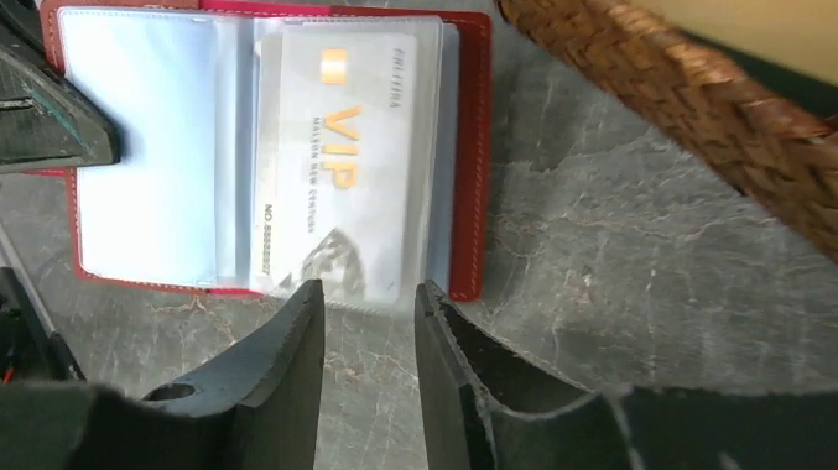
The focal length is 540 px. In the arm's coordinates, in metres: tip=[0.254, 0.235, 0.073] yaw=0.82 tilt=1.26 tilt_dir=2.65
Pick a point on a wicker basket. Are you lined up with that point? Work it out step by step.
Wicker basket: pixel (816, 171)
Spot straight below the gripper: (481, 314)
Gap right in the image: about 0.101 m
Gap up in the image: about 0.009 m
Image right, in the arm's axes = (cos(yaw), sin(yaw)) = (cos(0.82), sin(0.82)) = (0.682, 0.731)
Image up, in the arm's axes = (-sin(yaw), cos(yaw)) = (-0.731, 0.682)
Move = gap right * image right + gap up * image up = 0.101 * (0.682, 0.731) + 0.009 * (-0.731, 0.682) = (0.062, 0.080) m
Goal = tip + move = (0.254, 0.235) + (0.062, 0.080) = (0.316, 0.315) m
Distance to move = sqrt(0.062^2 + 0.080^2) = 0.101 m
Lined up (within 0.02 m)? 0.101 >= 0.02, so no
